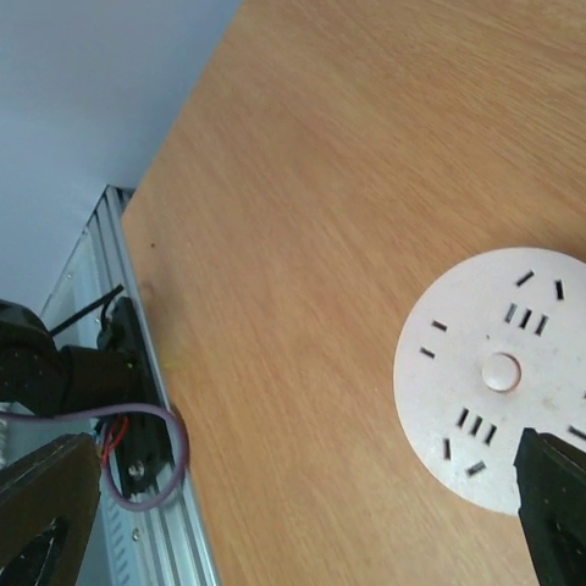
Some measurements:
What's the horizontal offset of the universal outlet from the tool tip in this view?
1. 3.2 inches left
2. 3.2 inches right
2

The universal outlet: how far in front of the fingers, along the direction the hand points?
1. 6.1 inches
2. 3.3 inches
2

